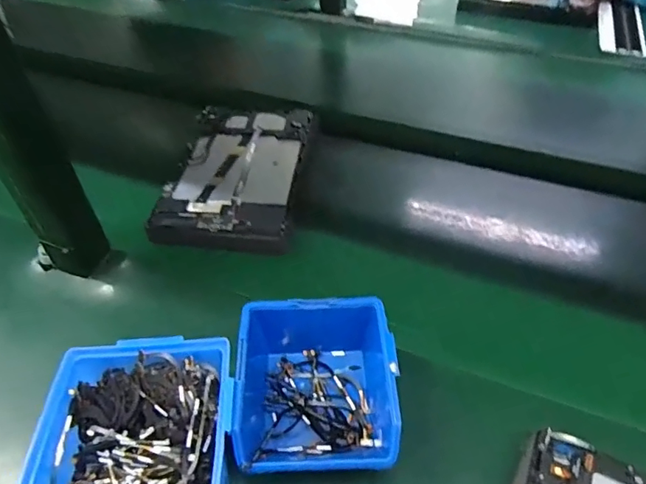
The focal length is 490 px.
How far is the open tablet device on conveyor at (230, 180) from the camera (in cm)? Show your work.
Edges: (149, 239), (313, 114)
Real size ≈ 25.7 cm
Size in pixels = √((313 - 149)² + (239 - 114)²) = 206 px
Depth = focal length · real size / size in pixels = 490 · 25.7 / 206 = 61.1 cm
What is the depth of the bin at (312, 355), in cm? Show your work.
Edges: (316, 299), (316, 471)
Real size ≈ 14.1 cm
Size in pixels = 471 - 299 = 172 px
Depth = focal length · real size / size in pixels = 490 · 14.1 / 172 = 40.2 cm
